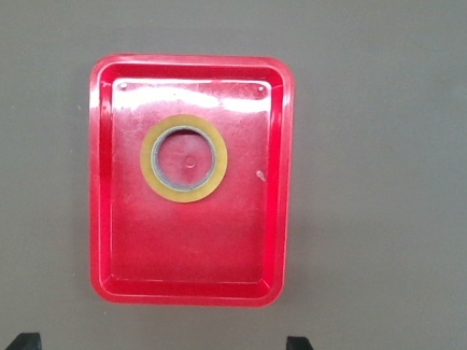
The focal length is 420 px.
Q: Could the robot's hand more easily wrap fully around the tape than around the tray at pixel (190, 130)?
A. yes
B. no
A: A. yes
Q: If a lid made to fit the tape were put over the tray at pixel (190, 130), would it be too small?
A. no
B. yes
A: B. yes
